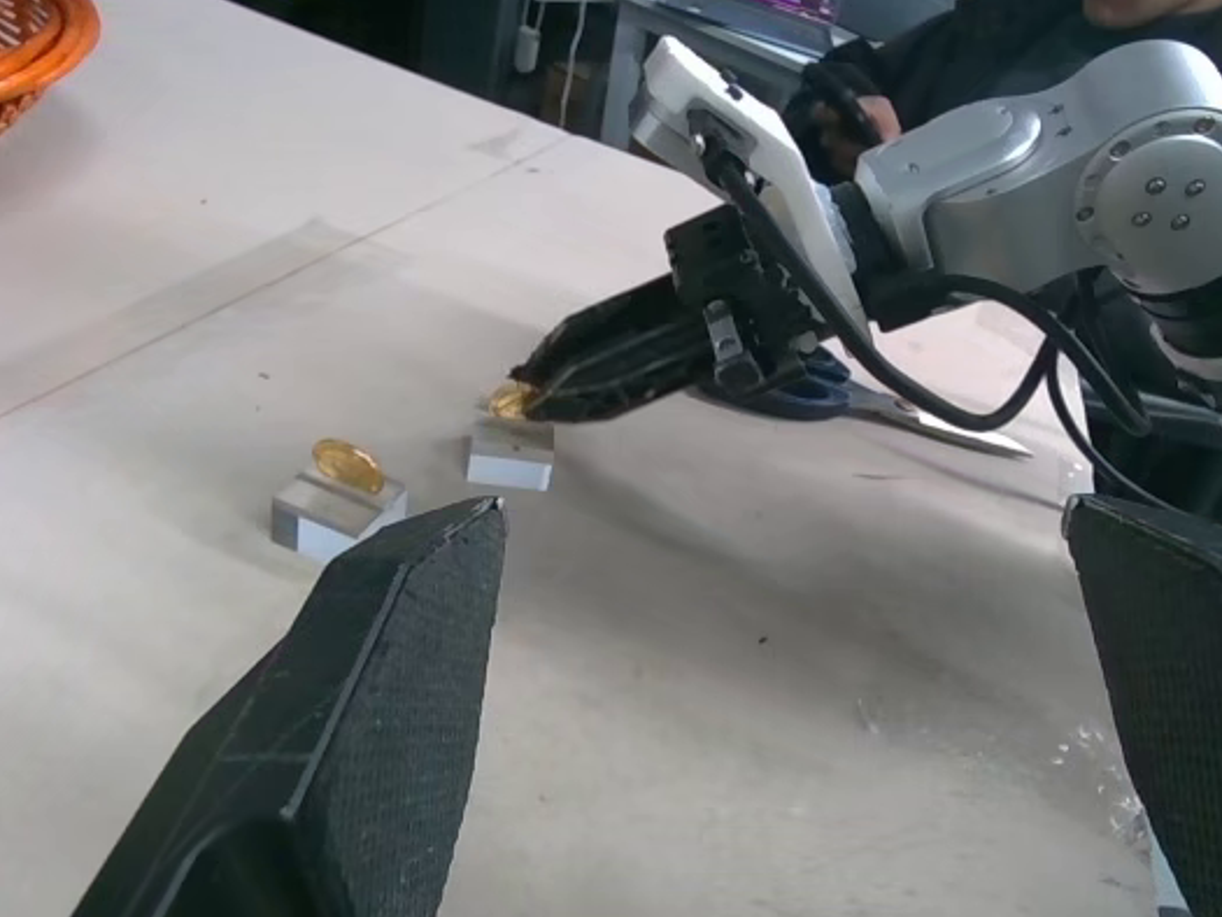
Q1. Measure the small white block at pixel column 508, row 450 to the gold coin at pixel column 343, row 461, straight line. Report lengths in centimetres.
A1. 6.2 cm.

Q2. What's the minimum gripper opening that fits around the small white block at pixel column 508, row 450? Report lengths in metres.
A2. 0.028 m.

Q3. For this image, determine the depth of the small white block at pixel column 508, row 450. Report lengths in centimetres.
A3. 32.6 cm.

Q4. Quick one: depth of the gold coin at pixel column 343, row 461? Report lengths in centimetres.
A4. 28.0 cm.

